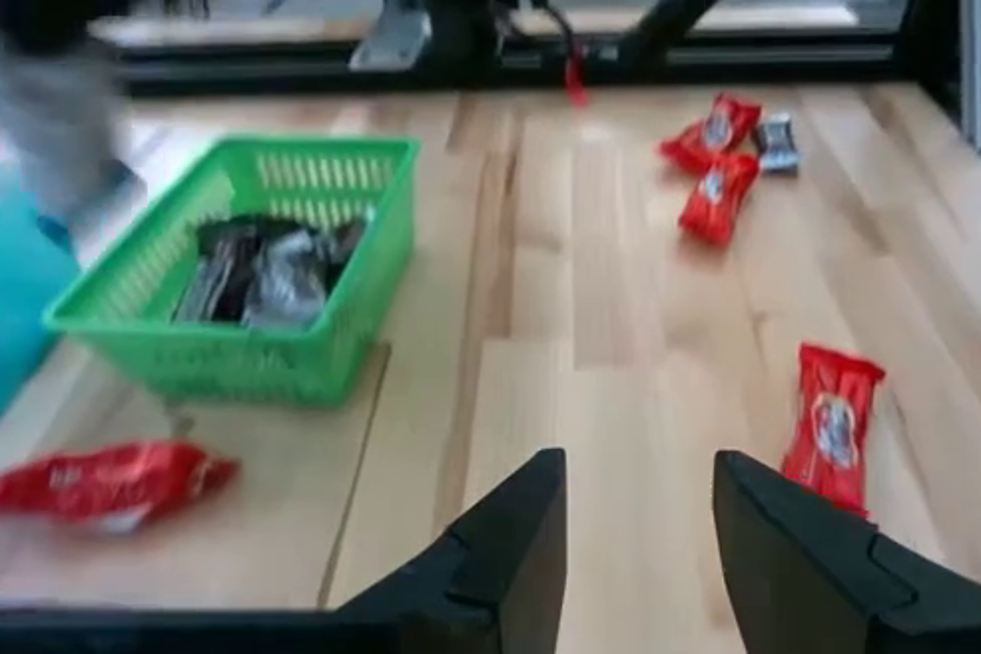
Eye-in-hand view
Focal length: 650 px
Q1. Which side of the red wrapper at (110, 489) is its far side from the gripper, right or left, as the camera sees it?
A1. Left

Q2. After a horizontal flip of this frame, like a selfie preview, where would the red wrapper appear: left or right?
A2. Right

